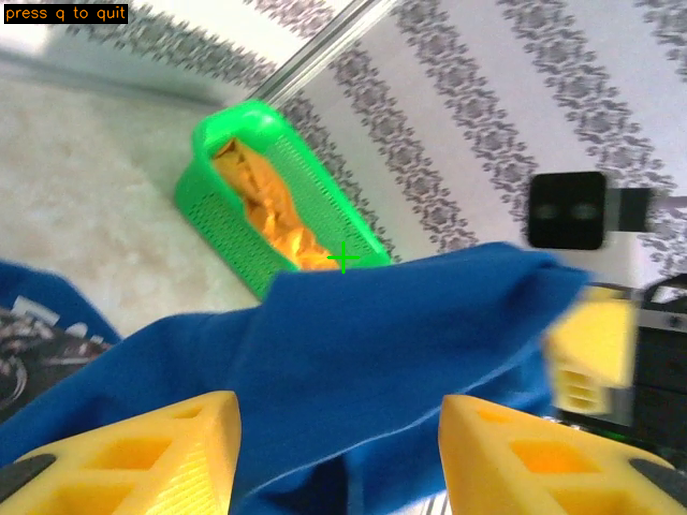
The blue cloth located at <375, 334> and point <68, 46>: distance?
Around 539 millimeters.
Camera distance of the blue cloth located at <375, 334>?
Looks like 134 millimeters.
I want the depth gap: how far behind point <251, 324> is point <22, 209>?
Point <22, 209> is farther by 220 millimeters.
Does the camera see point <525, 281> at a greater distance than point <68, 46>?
No.
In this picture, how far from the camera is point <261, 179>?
I'd estimate 622 millimeters.
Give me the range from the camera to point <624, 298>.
The depth is 164 millimeters.
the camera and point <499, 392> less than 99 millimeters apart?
No.
